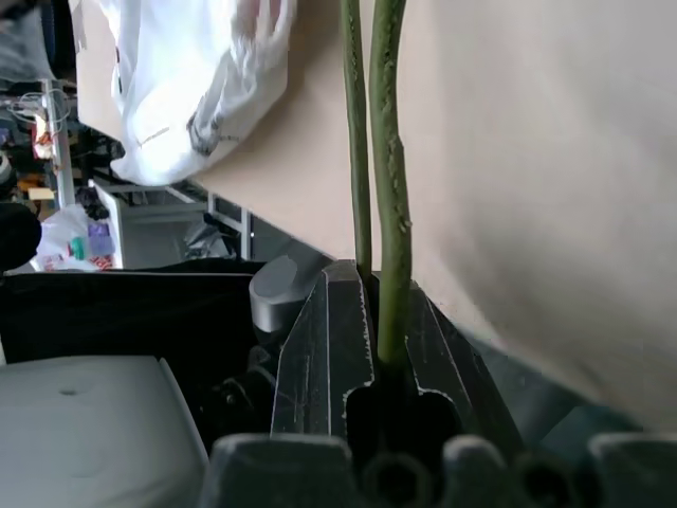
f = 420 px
**Question:** Compare the depth of the spot at pixel 589,379 and the spot at pixel 410,333; which is closer to the camera?
Options: the spot at pixel 589,379 | the spot at pixel 410,333
**Answer:** the spot at pixel 410,333

**Question:** Along the viewing direction, how far away is the spot at pixel 435,264?
Options: 4.7 inches | 8.7 inches | 16.1 inches
**Answer:** 4.7 inches

**Question:** I'd like the distance from the camera to the spot at pixel 553,292.
Options: 2.4 inches | 3.7 inches
**Answer:** 3.7 inches

